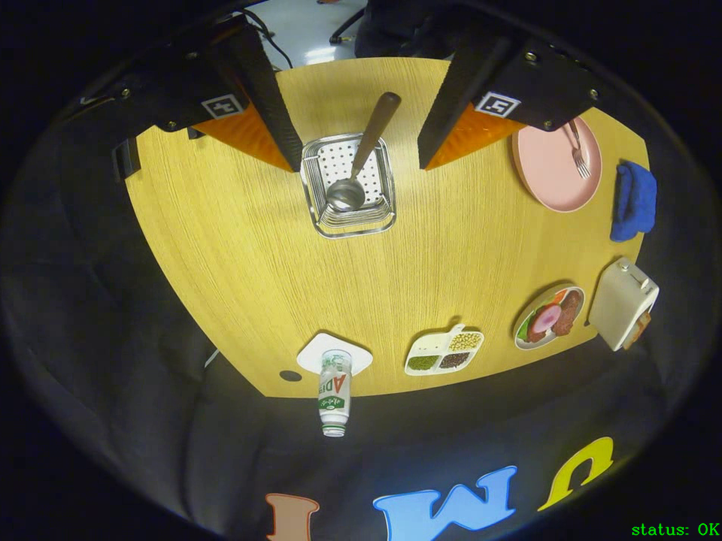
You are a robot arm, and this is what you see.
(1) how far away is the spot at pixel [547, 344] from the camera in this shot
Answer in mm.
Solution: 513 millimetres
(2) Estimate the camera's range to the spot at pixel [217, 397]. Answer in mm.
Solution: 544 millimetres
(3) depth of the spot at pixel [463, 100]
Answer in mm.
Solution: 62 millimetres
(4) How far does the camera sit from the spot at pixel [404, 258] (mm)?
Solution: 350 millimetres
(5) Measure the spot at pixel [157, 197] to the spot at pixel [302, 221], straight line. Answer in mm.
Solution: 258 millimetres
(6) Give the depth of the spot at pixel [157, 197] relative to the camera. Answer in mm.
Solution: 265 millimetres
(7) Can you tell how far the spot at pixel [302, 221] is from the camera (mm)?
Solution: 310 millimetres
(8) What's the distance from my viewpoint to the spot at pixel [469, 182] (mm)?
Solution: 282 millimetres
